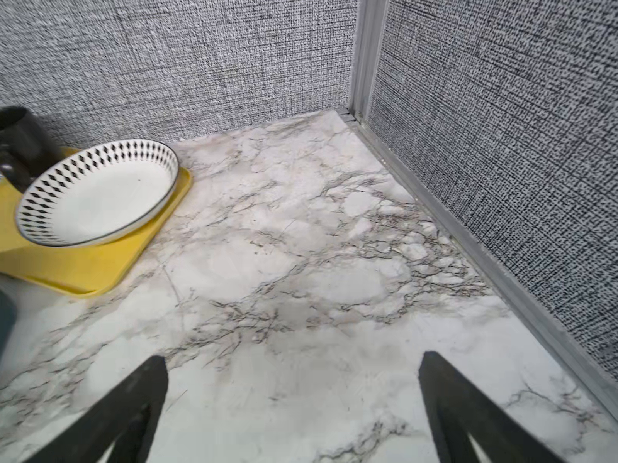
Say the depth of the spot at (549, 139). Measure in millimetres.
305 mm
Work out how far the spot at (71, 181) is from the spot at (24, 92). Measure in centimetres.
16.2 cm
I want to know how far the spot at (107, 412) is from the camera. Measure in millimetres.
67 mm
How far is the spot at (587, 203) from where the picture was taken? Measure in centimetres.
28.7 cm
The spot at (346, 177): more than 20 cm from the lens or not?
Yes
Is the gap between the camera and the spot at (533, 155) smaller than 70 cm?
Yes
